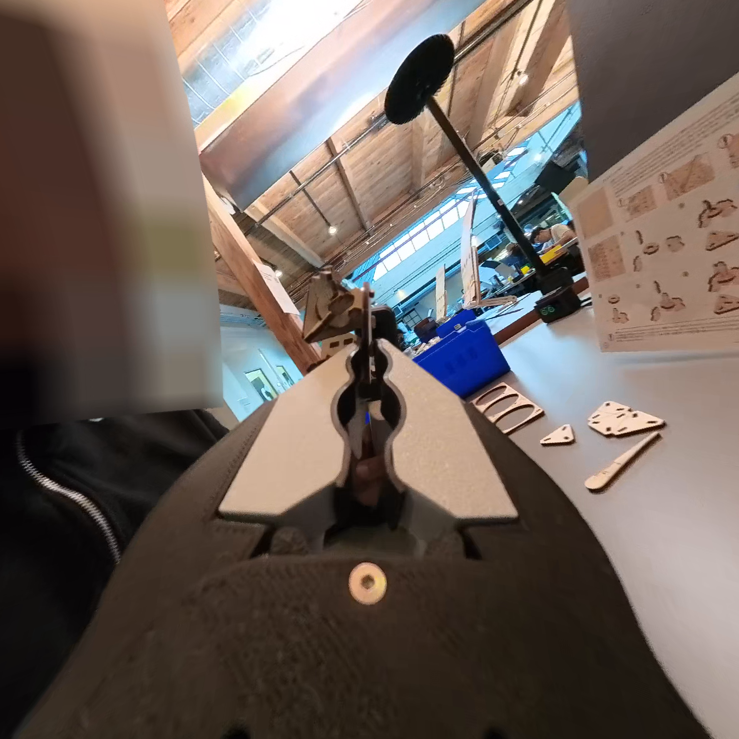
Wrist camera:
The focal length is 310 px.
Q1. How far is the spot at 360,490 away from the spot at 507,282?
[A] 508.5 cm
[B] 1018.4 cm
A1. [A]

Q2. camera to the spot at 637,353 distance pls
[A] 31.7 cm
[B] 16.2 cm
A2. [A]

Q3. Please verify whether the lens is less than 10 cm from the spot at 356,420.
[A] No
[B] Yes
A3. [A]

Q4. How far back from the lens is the spot at 470,323?
[A] 624.3 cm
[B] 68.2 cm
[C] 142.6 cm
[D] 298.4 cm
A4. [B]

Q5. Distance of the spot at 360,490 from the lens?
[A] 131.1 cm
[B] 286.3 cm
[C] 27.5 cm
[D] 60.0 cm
A5. [C]

Q6. Distance, the spot at 637,353 to the spot at 13,731?
[A] 29.0 cm
[B] 51.2 cm
[C] 16.4 cm
A6. [B]

Q7. What is the distance between the spot at 508,51 and the spot at 470,323, measured point to point?
[A] 543.9 cm
[B] 250.0 cm
[C] 114.9 cm
A7. [A]

